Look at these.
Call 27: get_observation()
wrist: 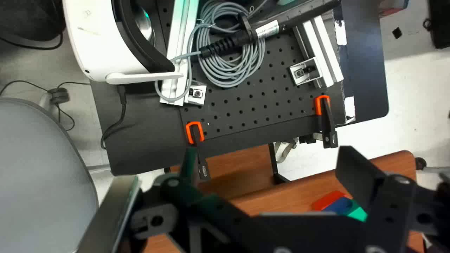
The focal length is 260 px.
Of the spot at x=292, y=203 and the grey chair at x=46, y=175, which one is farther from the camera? The grey chair at x=46, y=175 is further away.
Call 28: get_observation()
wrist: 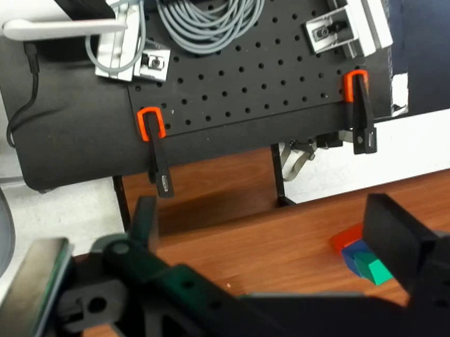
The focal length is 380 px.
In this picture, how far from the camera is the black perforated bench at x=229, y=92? I'd estimate 18.8 in.
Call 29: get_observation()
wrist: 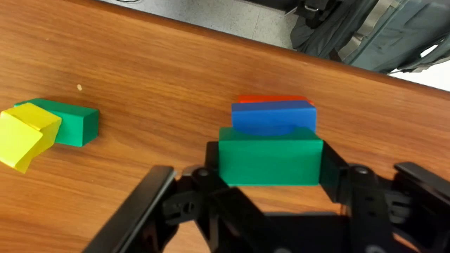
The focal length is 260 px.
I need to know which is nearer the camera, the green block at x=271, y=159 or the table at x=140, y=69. The closer one is the green block.
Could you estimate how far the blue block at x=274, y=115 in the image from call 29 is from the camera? That's 6.7 in.
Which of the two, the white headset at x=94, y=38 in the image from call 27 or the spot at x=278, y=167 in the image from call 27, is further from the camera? The spot at x=278, y=167 in the image from call 27, by depth.
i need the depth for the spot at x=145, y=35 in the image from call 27 I'd estimate 16.6 in.
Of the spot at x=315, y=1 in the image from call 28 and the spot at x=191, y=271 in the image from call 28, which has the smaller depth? The closer one is the spot at x=191, y=271 in the image from call 28.
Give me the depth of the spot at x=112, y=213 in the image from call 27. 3.6 in, roughly.
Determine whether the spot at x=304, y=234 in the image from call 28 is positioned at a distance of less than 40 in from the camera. yes
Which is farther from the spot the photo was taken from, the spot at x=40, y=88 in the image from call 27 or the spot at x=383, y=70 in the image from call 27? I'd go with the spot at x=40, y=88 in the image from call 27.
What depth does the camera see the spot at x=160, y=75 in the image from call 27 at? The camera is 13.4 in from the spot at x=160, y=75 in the image from call 27.
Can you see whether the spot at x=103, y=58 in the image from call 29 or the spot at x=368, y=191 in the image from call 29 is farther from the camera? My answer is the spot at x=103, y=58 in the image from call 29.
